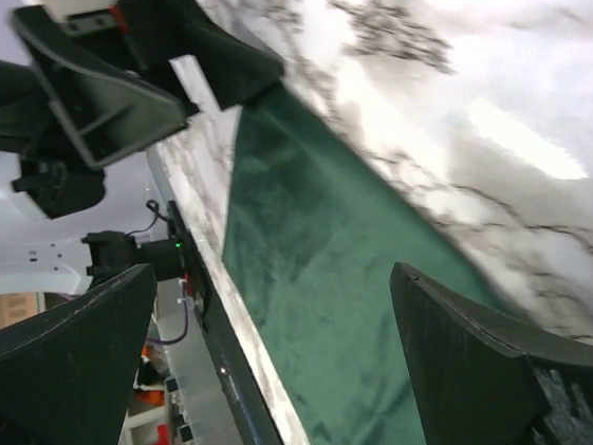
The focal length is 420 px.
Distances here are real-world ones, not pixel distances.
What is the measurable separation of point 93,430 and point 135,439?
2.346 metres

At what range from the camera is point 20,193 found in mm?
362

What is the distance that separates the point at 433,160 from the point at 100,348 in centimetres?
14.6

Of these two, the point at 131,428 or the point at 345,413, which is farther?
the point at 131,428

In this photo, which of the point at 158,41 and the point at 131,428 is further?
the point at 131,428

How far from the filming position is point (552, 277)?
5.65 inches

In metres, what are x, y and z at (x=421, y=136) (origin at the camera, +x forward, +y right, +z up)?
(0.184, 0.055, 0.038)

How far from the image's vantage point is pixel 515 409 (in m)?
0.069

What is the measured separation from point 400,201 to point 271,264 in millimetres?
173

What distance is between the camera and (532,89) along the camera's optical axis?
13.8 cm

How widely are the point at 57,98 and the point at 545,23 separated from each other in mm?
249

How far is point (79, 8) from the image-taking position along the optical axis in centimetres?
27.6

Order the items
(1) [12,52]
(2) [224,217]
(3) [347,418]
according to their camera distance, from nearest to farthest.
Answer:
(3) [347,418] < (2) [224,217] < (1) [12,52]

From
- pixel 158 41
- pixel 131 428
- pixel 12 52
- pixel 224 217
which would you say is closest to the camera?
pixel 158 41

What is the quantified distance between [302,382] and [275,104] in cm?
22.0

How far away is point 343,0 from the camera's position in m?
0.215

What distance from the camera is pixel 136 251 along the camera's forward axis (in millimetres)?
590

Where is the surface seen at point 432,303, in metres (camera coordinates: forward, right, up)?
(0.108, 0.035, -0.021)

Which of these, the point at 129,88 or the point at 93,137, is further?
the point at 93,137

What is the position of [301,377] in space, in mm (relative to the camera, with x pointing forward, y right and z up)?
(339, 4, -127)

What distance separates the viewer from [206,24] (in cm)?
30.1

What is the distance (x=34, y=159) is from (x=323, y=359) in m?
0.287

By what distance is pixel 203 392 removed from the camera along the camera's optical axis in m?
0.714
